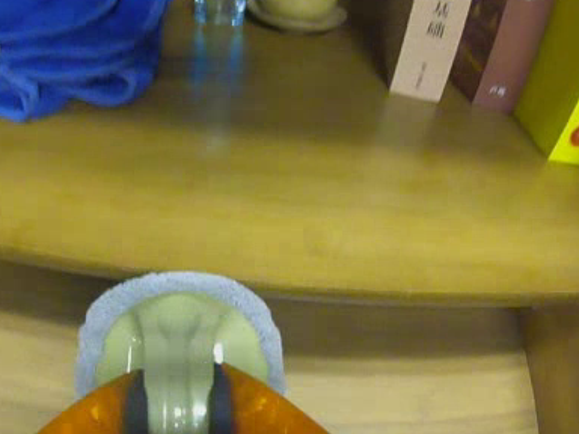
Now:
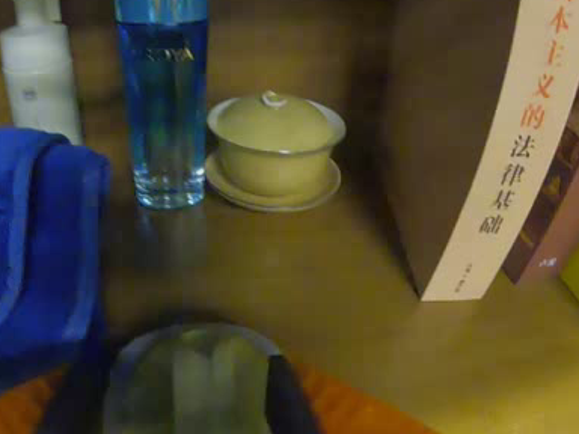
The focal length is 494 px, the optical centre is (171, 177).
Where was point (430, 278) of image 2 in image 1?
[395, 72]
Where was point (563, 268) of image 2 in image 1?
[512, 101]
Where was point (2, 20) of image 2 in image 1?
out of view
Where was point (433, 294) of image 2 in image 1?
[398, 86]
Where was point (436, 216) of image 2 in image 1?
[398, 30]
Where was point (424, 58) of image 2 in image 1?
out of view
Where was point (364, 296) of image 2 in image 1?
[352, 87]
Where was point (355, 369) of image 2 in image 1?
[325, 109]
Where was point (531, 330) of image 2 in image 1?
[473, 126]
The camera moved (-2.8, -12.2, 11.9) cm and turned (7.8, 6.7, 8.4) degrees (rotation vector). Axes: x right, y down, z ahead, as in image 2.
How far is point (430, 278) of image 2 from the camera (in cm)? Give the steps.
In image 1: (395, 72)
Lens distortion: too large to triangulate
Depth by eye ≈ 22.9 cm
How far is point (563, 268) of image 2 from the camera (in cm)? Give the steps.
In image 1: (512, 101)
Lens distortion: too large to triangulate
Depth by eye ≈ 22.8 cm
